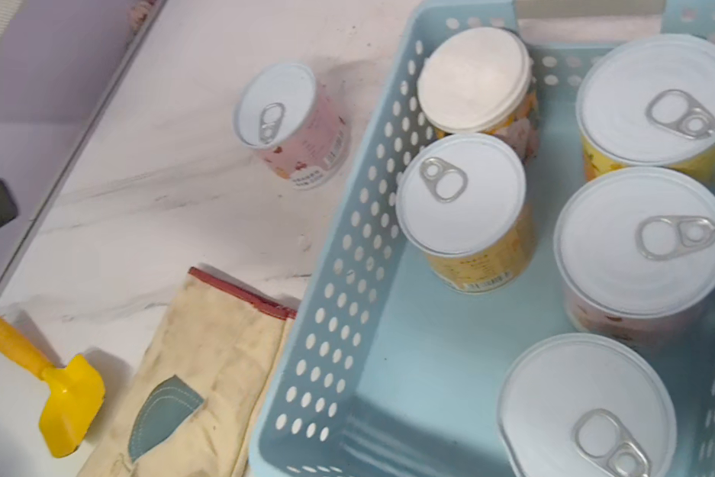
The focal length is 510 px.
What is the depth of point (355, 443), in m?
0.337
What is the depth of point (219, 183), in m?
0.479
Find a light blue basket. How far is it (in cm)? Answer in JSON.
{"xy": [378, 433], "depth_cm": 33.3}
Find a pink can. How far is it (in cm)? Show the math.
Location: (286, 117)
Opposite edges: (252, 81), (337, 166)
Apparent size = sqrt((337 - 252)^2 + (166 - 81)^2) = 120 px
Real size ≈ 9.2 cm
Depth = focal length * real size / apparent size = 510 * 9.2 / 120 = 39.1 cm
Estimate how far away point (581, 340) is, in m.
0.243
